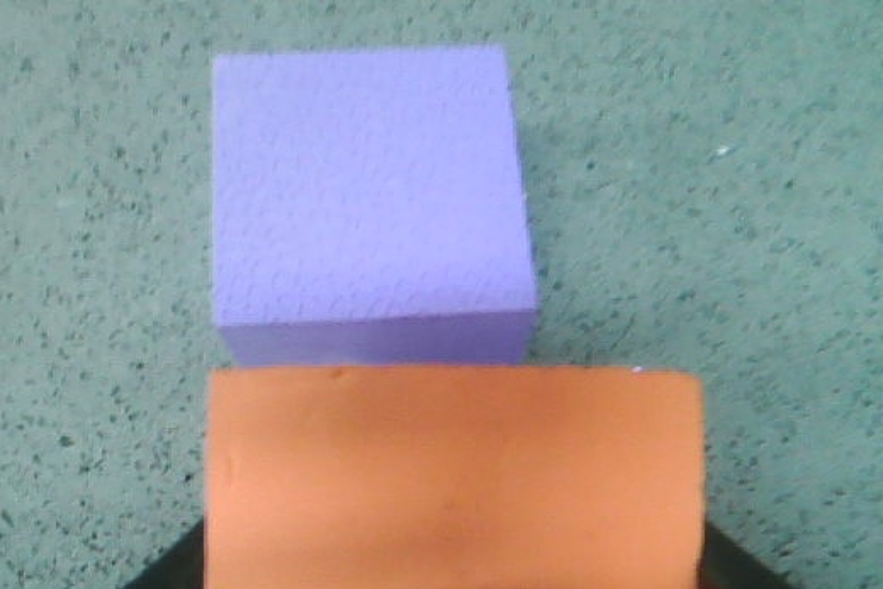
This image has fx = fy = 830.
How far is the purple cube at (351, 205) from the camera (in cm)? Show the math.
Real size ~ 6.0 cm
Opposite edges: (214, 206), (523, 204)
Size in pixels = sqrt((523 - 214)**2 + (206 - 204)**2) = 309 px
Distance = focal length * real size / size in pixels = 830 * 6.0 / 309 = 16.1 cm
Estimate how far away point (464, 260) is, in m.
0.16
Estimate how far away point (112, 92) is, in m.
0.24
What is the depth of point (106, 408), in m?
0.21
